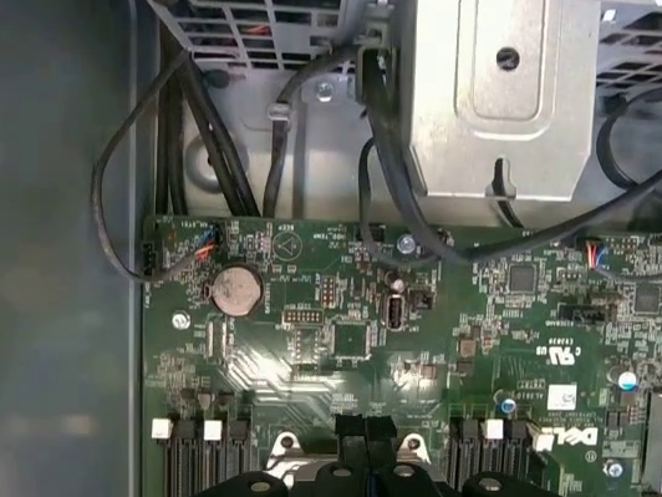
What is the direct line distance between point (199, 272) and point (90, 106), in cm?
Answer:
Around 7.9 cm, point to point.
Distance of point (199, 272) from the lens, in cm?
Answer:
It's about 21.1 cm away.
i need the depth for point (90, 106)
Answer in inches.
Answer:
Around 6.3 in.
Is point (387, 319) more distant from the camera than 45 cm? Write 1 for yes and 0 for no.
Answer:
0
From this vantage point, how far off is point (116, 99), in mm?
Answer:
It's 182 mm away.
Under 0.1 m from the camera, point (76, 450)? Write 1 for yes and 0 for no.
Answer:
0
